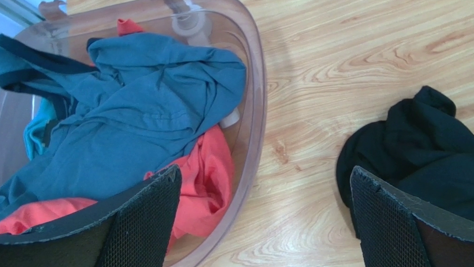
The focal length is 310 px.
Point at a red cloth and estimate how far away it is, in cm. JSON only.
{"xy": [207, 165], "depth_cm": 35.5}
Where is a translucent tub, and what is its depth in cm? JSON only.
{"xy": [6, 109], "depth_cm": 44.3}
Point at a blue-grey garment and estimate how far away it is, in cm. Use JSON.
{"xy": [142, 102], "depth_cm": 40.7}
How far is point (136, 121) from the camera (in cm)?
40.0
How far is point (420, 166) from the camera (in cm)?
31.2
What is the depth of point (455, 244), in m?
0.066
